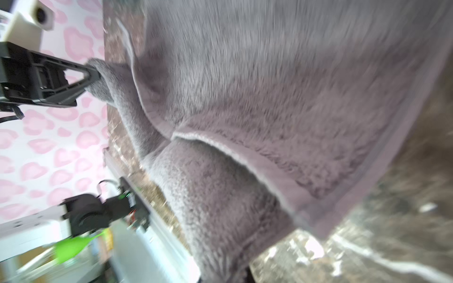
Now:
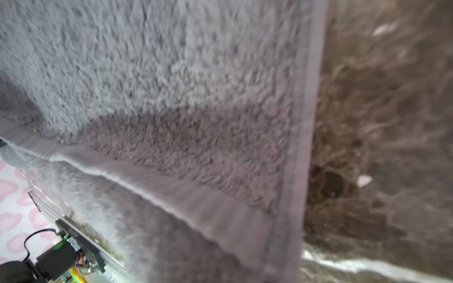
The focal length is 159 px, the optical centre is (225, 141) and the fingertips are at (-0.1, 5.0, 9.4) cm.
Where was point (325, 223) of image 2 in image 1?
[388, 231]
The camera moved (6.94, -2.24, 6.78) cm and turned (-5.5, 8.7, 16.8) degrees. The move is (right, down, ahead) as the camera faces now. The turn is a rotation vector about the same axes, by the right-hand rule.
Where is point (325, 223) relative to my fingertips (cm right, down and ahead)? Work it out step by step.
Same point in image 1: (388, 231)
Lens distortion: small
With the camera's turn undone = (388, 231) rotated by (5.5, -8.7, -16.8) degrees = (354, 163)
Parallax in y = 163 - 223 = -60 px
Pixels from centre = 163 - 141 = 22 px
Depth = (focal length · move down - pixels from centre · move ahead) / parallax = (159 · (-2.24) - 22 · 6.78) / (-60) = (-356.16 - 149.16) / (-60) = -505.32 / (-60) = 8.4 cm
Right of the camera ≈ 5.3 cm
Down from the camera ≈ 4.1 cm
Offset = (right, down, depth) - fingertips = (5.3, 4.1, 8.4) - (-0.1, 5.0, 9.4) = (5.4, -0.9, -1.0) cm
Between the fingers? no
